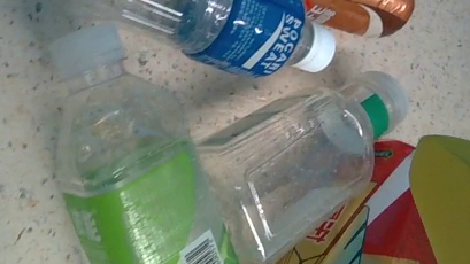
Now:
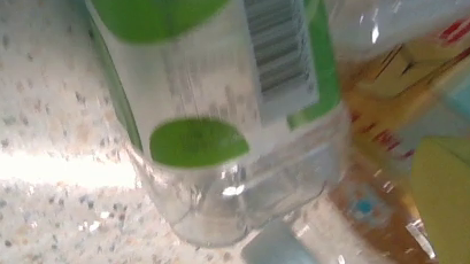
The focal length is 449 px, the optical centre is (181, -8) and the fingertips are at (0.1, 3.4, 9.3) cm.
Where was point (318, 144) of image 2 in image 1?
out of view
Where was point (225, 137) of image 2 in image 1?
out of view
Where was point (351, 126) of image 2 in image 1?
out of view
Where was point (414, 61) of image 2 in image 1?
[302, 259]
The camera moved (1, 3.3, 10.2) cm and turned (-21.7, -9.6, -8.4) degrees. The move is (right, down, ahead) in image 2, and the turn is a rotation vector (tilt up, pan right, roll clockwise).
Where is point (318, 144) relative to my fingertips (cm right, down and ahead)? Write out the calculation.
Match in image 1: out of view, so can't triangulate
Depth ≈ 11.1 cm
Right of the camera = (x - centre x) × depth / focal length = (318 - 181) × 11.1 / 449 = 3.4 cm
Down from the camera = (y - centre y) × depth / focal length = (144 - (-8)) × 11.1 / 449 = 3.8 cm
From the fingertips = (right, down, depth) - fingertips = (3.4, 3.8, 11.1) - (0.1, 3.4, 9.3) = (3.3, 0.4, 1.8) cm
Between the fingers? maybe
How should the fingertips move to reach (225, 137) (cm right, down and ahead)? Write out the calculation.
Match in image 1: out of view, so can't triangulate
Depth ≈ 10.0 cm
Right of the camera = (x - centre x) × depth / focal length = (225 - 181) × 10.0 / 449 = 1.0 cm
Down from the camera = (y - centre y) × depth / focal length = (137 - (-8)) × 10.0 / 449 = 3.2 cm
From the fingertips = (right, down, depth) - fingertips = (1.0, 3.2, 10.0) - (0.1, 3.4, 9.3) = (0.9, -0.2, 0.7) cm
Between the fingers? maybe
